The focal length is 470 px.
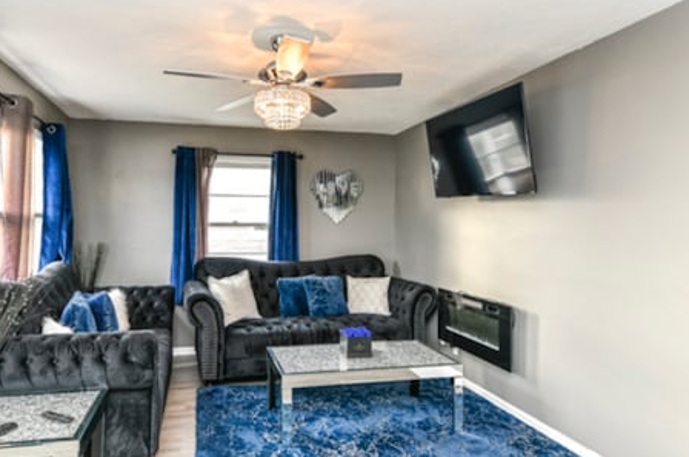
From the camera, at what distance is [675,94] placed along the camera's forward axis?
2.40 meters

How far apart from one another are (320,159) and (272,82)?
2.68 m

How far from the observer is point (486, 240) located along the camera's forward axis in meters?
3.84

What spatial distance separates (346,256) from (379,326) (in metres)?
1.16

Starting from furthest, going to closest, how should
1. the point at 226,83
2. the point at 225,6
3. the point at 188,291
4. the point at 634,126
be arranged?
the point at 188,291 > the point at 226,83 > the point at 634,126 > the point at 225,6

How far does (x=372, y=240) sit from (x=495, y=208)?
6.39 feet

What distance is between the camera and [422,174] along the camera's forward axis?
4.91 meters

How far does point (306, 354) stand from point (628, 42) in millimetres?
2605

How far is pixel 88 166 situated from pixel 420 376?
3.69 m

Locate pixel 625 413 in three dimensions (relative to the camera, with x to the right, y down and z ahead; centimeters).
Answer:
(146, 97, 265)

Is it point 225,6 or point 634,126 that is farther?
point 634,126

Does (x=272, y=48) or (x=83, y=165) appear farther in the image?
(x=83, y=165)

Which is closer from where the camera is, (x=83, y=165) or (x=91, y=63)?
(x=91, y=63)

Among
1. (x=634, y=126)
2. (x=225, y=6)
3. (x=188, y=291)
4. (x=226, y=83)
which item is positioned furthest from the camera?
(x=188, y=291)

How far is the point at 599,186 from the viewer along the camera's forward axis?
111 inches

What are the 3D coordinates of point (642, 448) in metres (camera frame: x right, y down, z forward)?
(1.49, 1.11, 2.56)

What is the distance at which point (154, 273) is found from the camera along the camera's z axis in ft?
15.4

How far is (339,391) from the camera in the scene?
147 inches

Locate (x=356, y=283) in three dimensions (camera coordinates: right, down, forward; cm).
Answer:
(10, 55, 472)

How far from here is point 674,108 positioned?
94.7 inches

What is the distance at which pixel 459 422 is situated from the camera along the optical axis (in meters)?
3.10

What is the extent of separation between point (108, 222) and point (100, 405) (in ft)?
9.61

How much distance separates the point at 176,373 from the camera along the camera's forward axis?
14.0 feet
